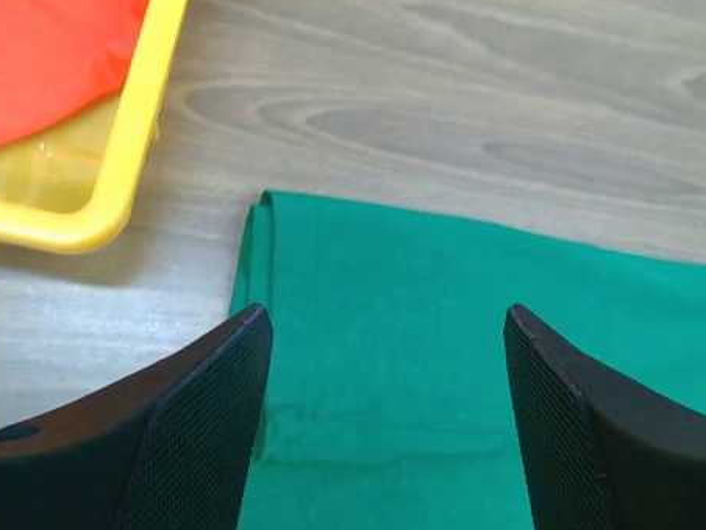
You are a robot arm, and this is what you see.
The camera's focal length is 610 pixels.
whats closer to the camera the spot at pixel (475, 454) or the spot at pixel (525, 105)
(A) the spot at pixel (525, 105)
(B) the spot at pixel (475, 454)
(B) the spot at pixel (475, 454)
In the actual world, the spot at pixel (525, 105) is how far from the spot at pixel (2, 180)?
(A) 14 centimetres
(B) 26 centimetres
(B) 26 centimetres
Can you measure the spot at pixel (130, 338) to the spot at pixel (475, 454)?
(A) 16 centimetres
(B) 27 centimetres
(A) 16 centimetres
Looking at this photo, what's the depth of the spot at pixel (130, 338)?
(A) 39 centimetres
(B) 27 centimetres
(B) 27 centimetres
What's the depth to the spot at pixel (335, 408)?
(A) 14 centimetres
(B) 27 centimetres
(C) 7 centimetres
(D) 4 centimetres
(B) 27 centimetres
